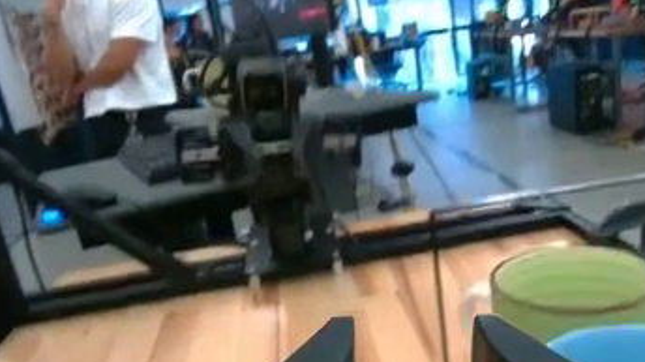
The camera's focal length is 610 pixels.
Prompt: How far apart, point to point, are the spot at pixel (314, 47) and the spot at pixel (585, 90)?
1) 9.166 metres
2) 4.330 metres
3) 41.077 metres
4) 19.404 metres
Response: 2

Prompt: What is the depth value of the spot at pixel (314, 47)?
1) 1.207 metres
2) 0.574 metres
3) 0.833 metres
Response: 1

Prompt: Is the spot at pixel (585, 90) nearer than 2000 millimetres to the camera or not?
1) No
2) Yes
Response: 1

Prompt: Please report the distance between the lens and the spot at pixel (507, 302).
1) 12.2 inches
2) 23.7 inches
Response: 1

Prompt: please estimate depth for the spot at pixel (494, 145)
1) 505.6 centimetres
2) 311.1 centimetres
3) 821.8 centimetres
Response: 1

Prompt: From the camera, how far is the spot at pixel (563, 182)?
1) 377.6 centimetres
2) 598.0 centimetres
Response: 1

